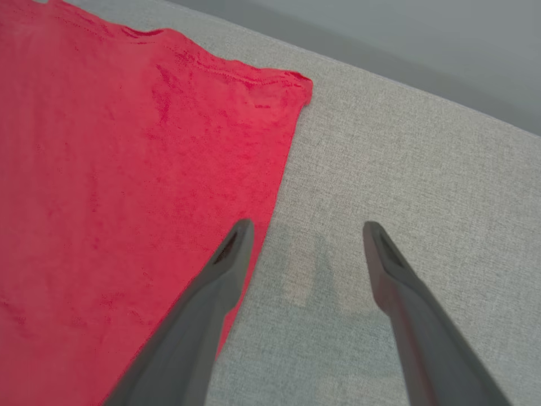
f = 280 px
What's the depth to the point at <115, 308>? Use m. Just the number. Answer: 0.190
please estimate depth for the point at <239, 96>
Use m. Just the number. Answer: 0.213
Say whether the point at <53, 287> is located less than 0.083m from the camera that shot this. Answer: No
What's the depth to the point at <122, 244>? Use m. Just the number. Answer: 0.198
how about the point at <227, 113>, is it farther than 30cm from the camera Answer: No
